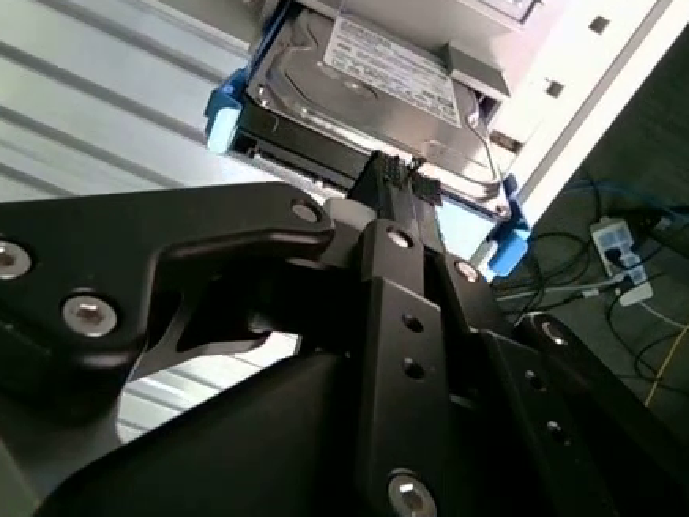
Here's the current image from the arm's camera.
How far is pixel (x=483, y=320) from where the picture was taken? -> 115 mm
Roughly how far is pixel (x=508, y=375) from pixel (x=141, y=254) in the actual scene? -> 56 mm
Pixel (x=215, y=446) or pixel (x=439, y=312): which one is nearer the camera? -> pixel (x=215, y=446)
